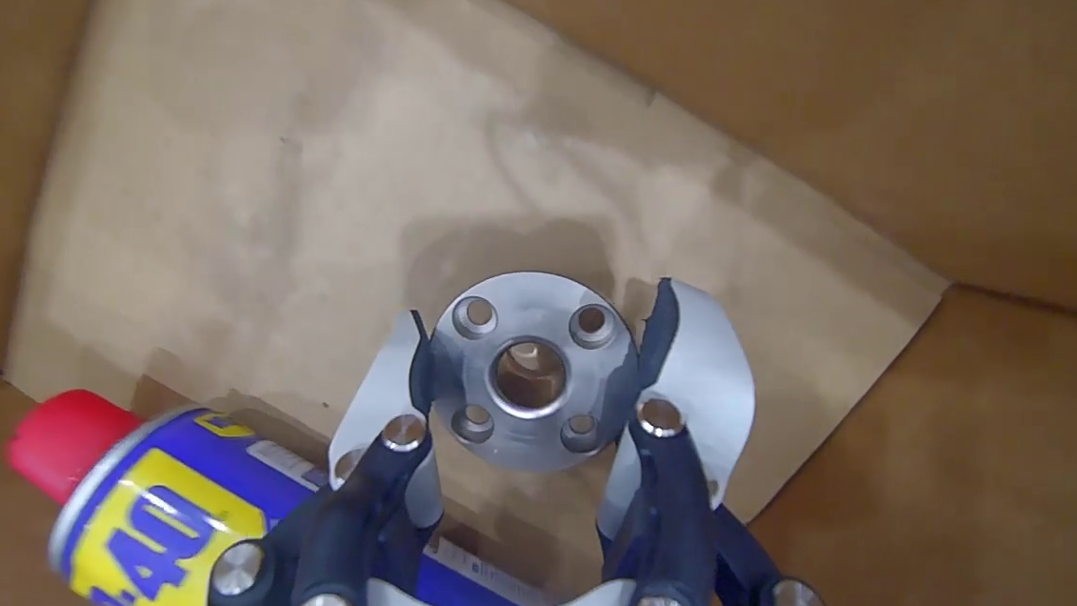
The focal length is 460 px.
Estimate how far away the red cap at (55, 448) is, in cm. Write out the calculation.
Physical span ≈ 3.2 cm
Edge pixels: (26, 479), (103, 398)
Apparent span = √((103 - 26)² + (479 - 398)²) = 112 px
Depth = focal length × physical span / apparent span = 460 × 3.2 / 112 = 13.1 cm
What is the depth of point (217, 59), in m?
0.14
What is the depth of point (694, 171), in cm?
13.5
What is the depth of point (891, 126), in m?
0.08
